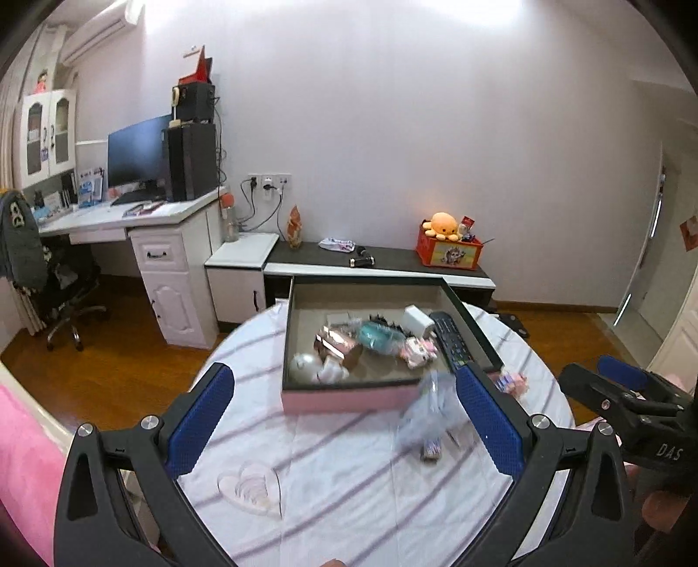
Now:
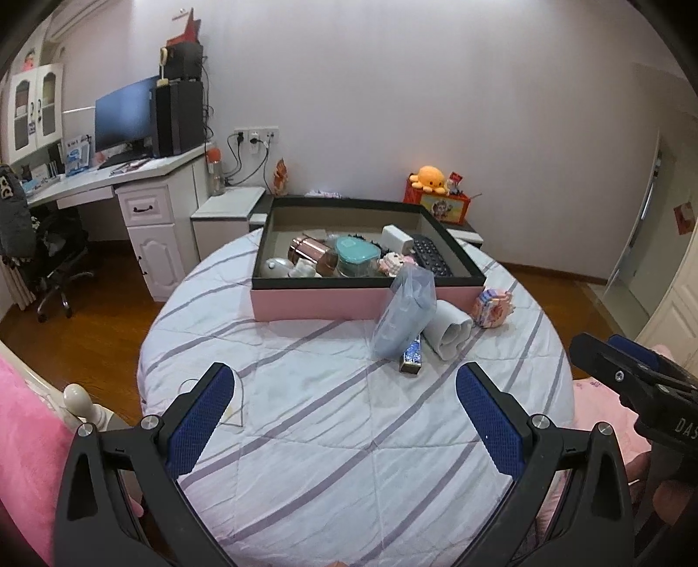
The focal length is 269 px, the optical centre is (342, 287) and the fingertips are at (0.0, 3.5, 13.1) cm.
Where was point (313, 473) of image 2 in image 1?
[345, 553]
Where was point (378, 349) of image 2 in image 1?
[402, 443]
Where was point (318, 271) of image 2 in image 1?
[345, 366]
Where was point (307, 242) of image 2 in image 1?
[332, 335]
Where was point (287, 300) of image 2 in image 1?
[316, 399]
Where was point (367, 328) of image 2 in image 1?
[391, 421]
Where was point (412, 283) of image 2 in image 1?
[437, 389]
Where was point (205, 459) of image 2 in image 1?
[249, 544]
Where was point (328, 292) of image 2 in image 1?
[356, 393]
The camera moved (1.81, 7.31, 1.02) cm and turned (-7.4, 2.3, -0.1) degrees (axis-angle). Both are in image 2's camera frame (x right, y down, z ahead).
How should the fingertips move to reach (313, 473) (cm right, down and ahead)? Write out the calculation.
In image 1: (345, 553)
Lens distortion: too large to triangulate
Depth by eye ≈ 16.7 cm
Right of the camera ≈ -2.2 cm
Down from the camera ≈ 14.1 cm
From the fingertips = (right, down, depth) − fingertips = (-2.2, 14.1, 16.7) − (0.0, 3.5, 13.1) = (-2.2, 10.6, 3.6) cm
Would the fingertips close on that exact spot? no
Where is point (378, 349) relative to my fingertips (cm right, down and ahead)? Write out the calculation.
In image 1: (402, 443)
Lens distortion: too large to triangulate
Depth by eye ≈ 25.8 cm
Right of the camera ≈ 3.5 cm
Down from the camera ≈ 6.1 cm
From the fingertips = (right, down, depth) − fingertips = (3.5, 6.1, 25.8) − (0.0, 3.5, 13.1) = (3.5, 2.6, 12.7) cm
Would the fingertips close on that exact spot? no
